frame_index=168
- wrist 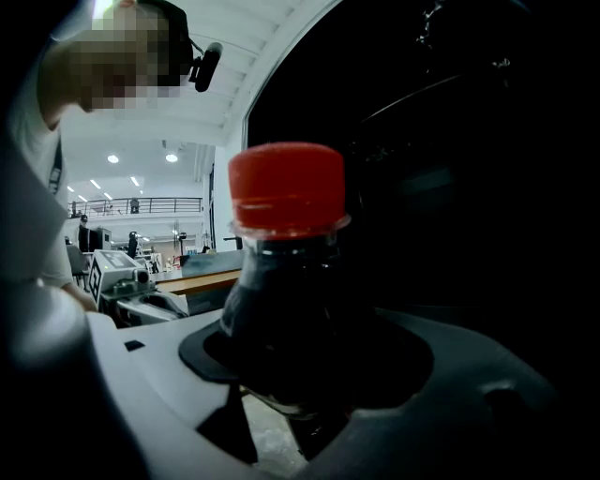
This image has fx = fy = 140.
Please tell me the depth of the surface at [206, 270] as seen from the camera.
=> 0.75 meters
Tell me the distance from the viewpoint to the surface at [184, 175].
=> 5.17 meters
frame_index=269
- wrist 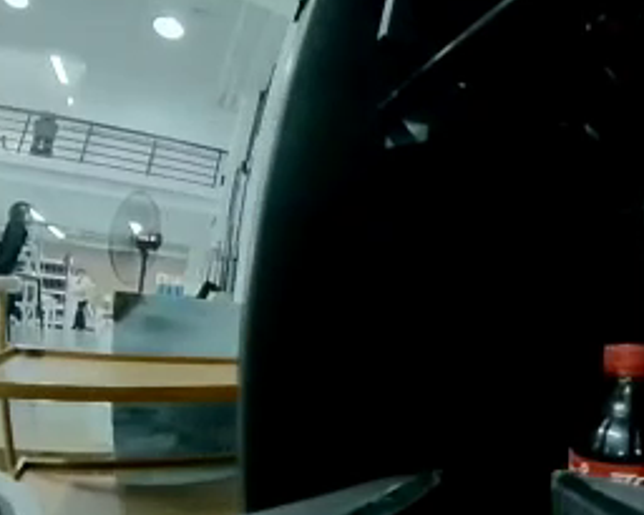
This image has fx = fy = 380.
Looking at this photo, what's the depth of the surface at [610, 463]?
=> 0.13 meters
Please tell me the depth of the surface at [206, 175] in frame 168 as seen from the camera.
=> 5.73 meters
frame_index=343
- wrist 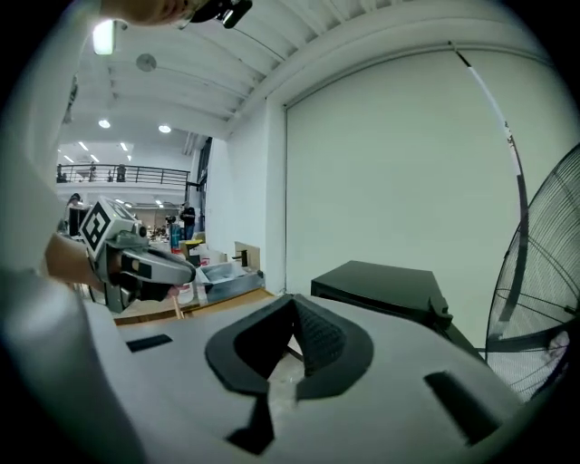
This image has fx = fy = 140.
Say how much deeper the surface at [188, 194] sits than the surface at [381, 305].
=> 4.72 meters
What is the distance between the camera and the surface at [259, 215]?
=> 1.26 meters
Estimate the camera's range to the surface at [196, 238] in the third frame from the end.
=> 5.46 meters
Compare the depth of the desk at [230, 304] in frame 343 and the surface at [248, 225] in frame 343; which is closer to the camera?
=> the desk at [230, 304] in frame 343
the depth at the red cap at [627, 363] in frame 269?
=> 0.15 meters
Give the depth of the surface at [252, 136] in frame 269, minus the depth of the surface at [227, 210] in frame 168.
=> 4.92 meters
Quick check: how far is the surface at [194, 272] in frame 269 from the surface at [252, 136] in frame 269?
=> 2.41 meters
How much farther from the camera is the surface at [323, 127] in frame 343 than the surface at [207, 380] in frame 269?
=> 0.35 meters
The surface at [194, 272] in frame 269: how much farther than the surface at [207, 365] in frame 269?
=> 5.80 meters
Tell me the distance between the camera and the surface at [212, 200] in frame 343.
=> 2.39 meters
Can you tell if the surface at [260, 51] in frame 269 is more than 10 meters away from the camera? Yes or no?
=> no
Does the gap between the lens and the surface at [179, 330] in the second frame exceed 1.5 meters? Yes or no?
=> no
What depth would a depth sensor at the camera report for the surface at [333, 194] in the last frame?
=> 0.95 meters
